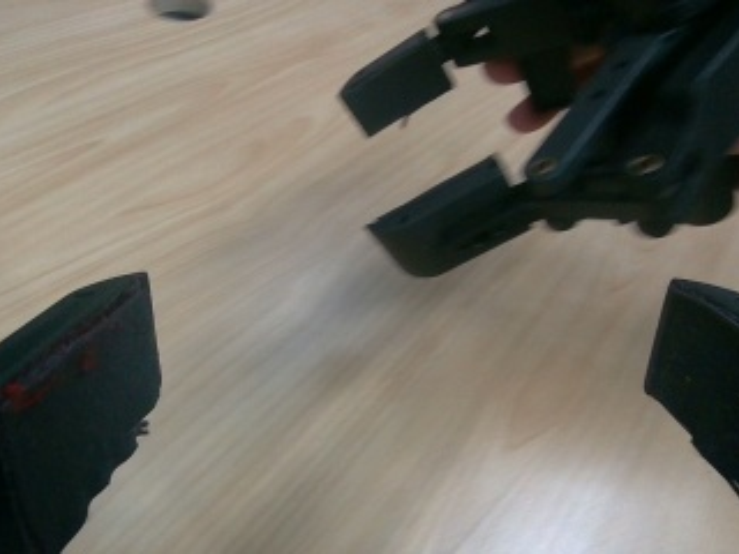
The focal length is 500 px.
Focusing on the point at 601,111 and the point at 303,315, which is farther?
the point at 303,315

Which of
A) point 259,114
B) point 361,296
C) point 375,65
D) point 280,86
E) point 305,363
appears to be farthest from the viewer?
point 280,86

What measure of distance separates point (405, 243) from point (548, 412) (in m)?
0.155

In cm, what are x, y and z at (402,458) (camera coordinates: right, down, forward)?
(1.4, 7.9, 21.8)

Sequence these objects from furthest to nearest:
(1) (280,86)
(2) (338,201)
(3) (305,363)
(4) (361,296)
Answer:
(1) (280,86)
(2) (338,201)
(4) (361,296)
(3) (305,363)

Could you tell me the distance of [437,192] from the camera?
0.130 meters

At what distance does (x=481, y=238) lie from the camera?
134mm

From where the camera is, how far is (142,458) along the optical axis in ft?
0.643

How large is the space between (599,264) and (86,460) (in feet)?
1.006

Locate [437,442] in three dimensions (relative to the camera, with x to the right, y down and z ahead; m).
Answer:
(0.030, 0.074, 0.225)

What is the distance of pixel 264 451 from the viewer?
0.207 metres

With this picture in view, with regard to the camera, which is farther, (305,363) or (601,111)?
(305,363)

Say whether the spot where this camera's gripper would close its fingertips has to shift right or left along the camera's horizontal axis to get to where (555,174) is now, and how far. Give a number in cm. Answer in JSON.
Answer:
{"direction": "right", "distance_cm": 3.6}

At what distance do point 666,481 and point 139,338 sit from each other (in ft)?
0.816

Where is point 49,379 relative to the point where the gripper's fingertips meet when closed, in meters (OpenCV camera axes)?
(-0.045, 0.005, -0.054)

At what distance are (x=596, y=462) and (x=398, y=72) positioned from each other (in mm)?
194

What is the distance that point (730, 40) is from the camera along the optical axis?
0.111 metres

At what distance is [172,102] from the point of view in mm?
328

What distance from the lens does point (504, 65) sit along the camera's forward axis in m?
0.184

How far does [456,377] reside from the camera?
0.246 metres

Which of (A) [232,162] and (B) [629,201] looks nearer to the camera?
(B) [629,201]

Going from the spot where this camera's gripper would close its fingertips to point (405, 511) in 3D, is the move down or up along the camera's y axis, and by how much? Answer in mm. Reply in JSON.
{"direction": "down", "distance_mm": 88}

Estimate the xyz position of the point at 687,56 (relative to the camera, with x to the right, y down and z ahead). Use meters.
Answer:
(0.074, -0.051, 0.118)

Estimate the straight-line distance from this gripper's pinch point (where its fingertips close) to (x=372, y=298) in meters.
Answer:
0.151

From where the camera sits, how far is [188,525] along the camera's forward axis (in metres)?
0.185

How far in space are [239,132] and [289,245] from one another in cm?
9.8
